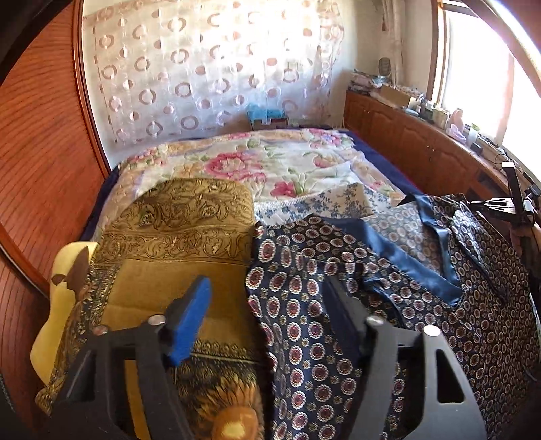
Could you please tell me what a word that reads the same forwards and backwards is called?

A palindrome

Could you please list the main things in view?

There is a bed with a floral cover, gold and dark patterned fabrics, a yellow chair, a wooden cabinet, a patterned curtain and gripper jaws.

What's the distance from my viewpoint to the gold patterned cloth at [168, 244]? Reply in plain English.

From the lens, the gold patterned cloth at [168, 244] is about 16.4 centimeters away.

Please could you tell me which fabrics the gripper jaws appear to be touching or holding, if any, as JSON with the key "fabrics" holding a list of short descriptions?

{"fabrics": ["gold patterned cloth", "dark cloth with a pattern of small circles"]}

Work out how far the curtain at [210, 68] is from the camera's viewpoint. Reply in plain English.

In this image, the depth of the curtain at [210, 68] is roughly 129.7 centimeters.

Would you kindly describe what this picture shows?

A camera above gripper jaws looks over patterned fabrics in the foreground towards a bedroom with a bed, a patterned curtain and wooden furniture.

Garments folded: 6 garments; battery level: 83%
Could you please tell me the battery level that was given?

The battery level given is 83%.

